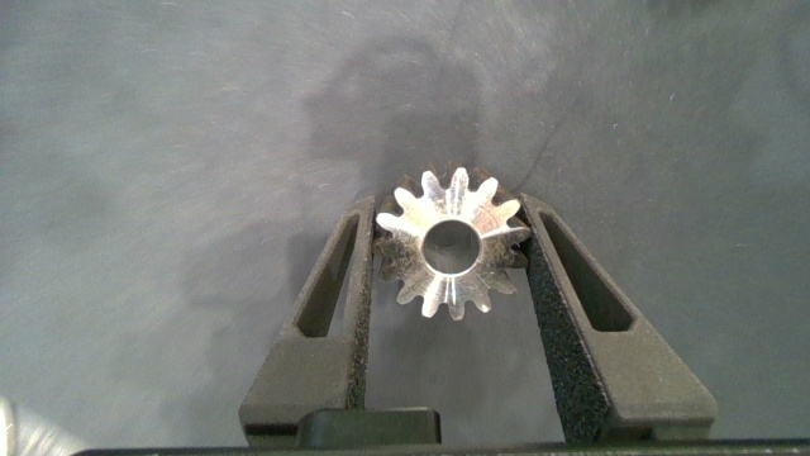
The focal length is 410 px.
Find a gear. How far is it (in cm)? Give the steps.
Location: (446, 247)
Edges: (380, 252), (526, 236)
Apparent size = √((526 - 380)² + (252 - 236)²) = 147 px
Physical size ≈ 3.9 cm
Distance from the camera = focal length × physical size / apparent size = 410 × 3.9 / 147 = 10.9 cm
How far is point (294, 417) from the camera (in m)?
0.062
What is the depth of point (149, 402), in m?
0.183
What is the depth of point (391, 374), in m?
0.177
